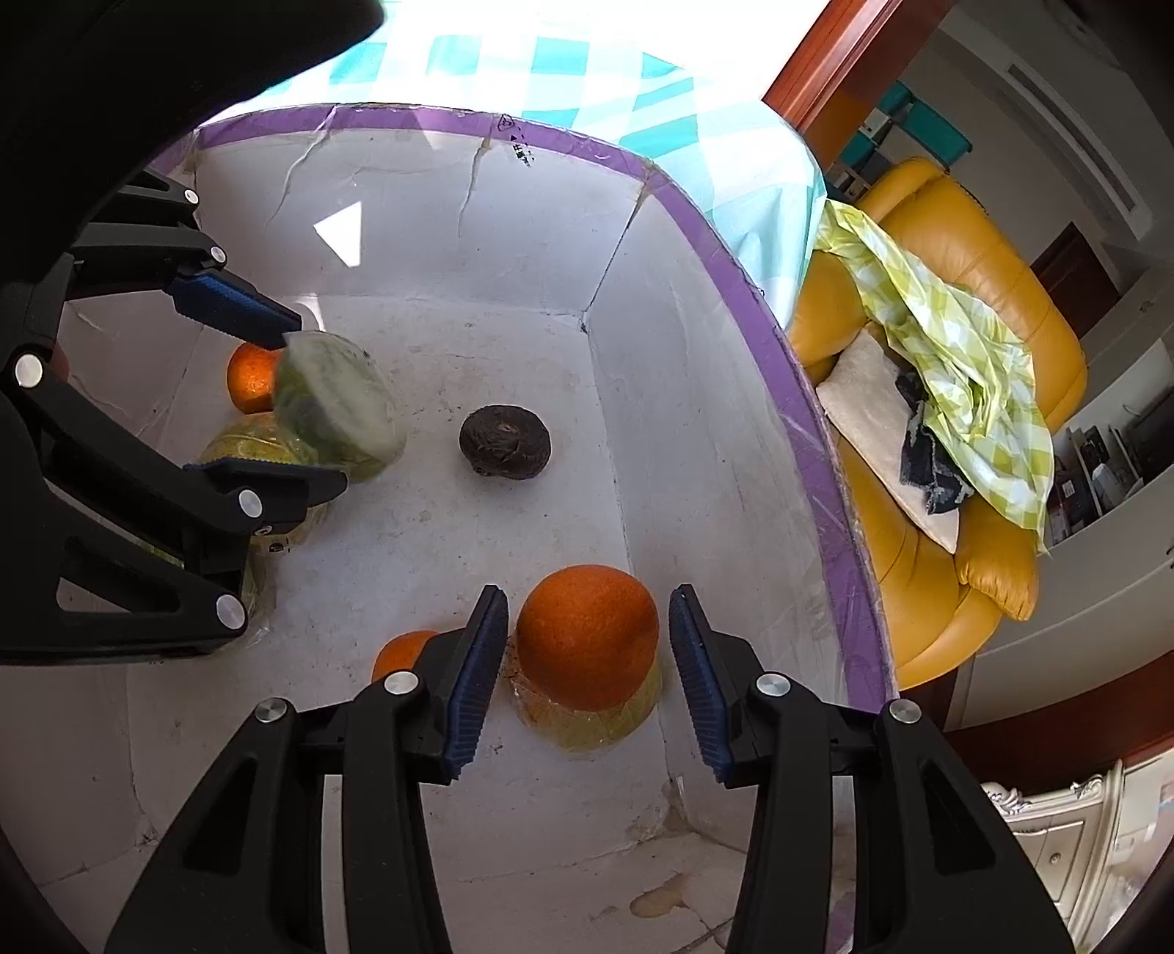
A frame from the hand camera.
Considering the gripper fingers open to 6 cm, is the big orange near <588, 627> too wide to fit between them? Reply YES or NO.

NO.

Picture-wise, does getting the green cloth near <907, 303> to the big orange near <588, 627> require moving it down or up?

Down.

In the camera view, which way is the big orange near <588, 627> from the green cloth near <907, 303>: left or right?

Left.

